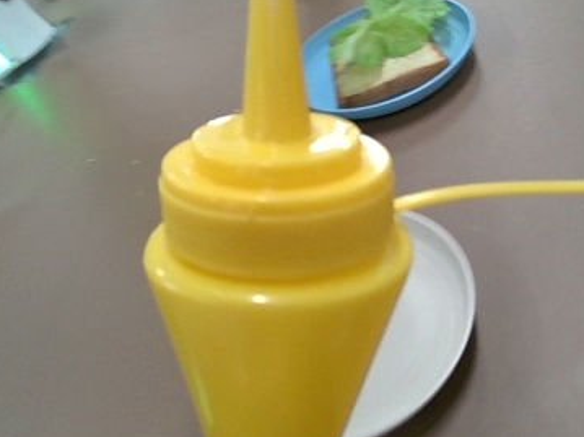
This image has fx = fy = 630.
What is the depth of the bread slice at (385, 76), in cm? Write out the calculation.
Physical span ~ 11.0 cm
Endpoints: (336, 88), (447, 61)
Apparent span = sqrt((447 - 336)**2 + (88 - 61)**2) = 114 px
Depth = focal length * physical span / apparent span = 630 * 11.0 / 114 = 60.8 cm
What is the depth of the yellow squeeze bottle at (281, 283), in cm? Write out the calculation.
Physical span ~ 4.0 cm
Endpoints: (151, 240), (387, 318)
Apparent span = sqrt((387 - 151)**2 + (318 - 240)**2) = 249 px
Depth = focal length * physical span / apparent span = 630 * 4.0 / 249 = 10.1 cm
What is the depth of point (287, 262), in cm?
9.3
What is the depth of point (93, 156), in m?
0.743
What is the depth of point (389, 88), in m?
0.603
